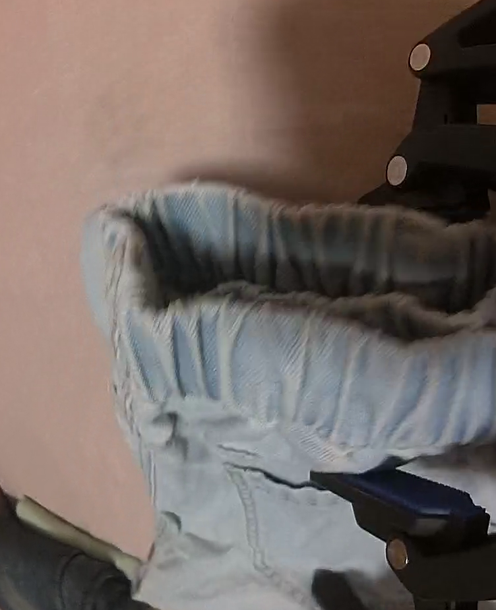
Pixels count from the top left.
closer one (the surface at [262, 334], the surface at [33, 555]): surface at [262, 334]
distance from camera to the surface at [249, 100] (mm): 97
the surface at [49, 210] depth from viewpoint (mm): 140
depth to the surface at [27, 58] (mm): 111
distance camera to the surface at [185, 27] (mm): 91
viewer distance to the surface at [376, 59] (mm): 85
